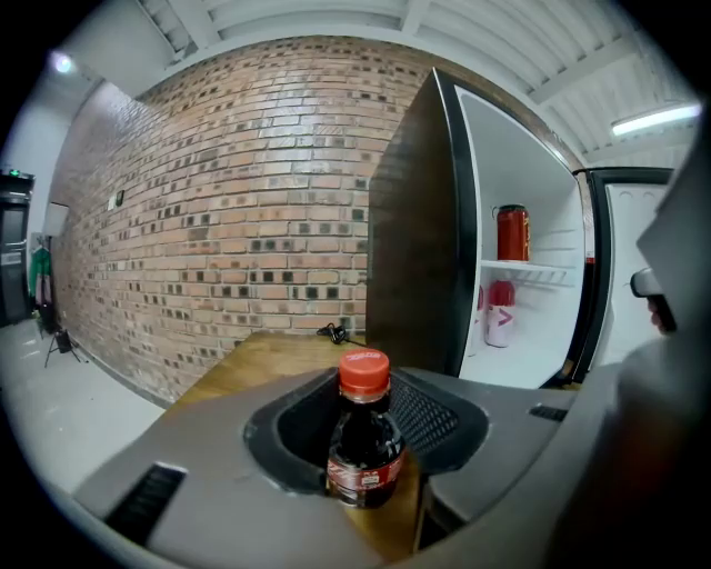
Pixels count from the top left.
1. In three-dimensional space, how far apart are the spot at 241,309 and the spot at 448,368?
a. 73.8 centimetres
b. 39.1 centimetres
a
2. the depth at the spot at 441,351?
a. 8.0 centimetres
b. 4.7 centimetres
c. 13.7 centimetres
c
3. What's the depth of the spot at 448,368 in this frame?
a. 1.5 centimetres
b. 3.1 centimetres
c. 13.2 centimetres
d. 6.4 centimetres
c
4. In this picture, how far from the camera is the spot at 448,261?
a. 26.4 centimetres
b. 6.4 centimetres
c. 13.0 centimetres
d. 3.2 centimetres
c
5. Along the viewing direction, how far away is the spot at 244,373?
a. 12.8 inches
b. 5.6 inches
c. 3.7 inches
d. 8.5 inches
a
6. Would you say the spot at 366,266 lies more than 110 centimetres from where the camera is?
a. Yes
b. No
b
